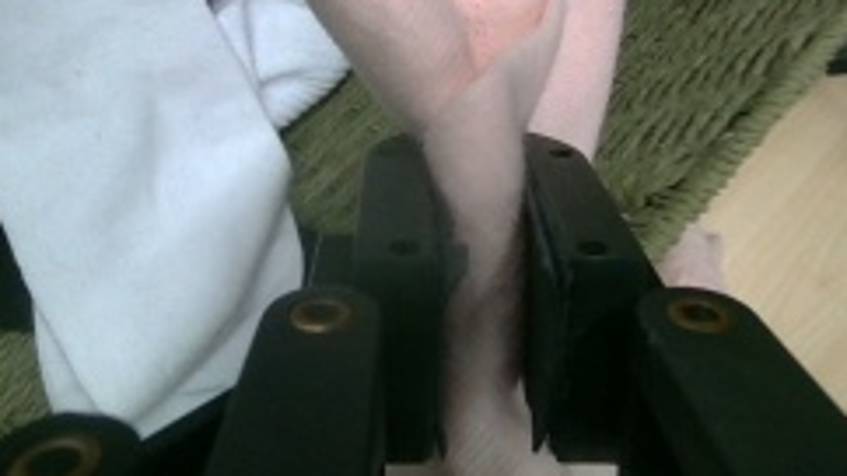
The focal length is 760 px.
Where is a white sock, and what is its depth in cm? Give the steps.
Location: (68, 54)
Endpoints: (6, 221), (257, 105)
Apparent size = √((257 − 6)² + (221 − 105)²) = 277 px
Actual size ≈ 7.8 cm
Depth = focal length × actual size ÷ apparent size = 760 × 7.8 ÷ 277 = 21.4 cm
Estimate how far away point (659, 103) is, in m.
0.237
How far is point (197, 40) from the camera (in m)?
0.225
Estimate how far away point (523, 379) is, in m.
0.099
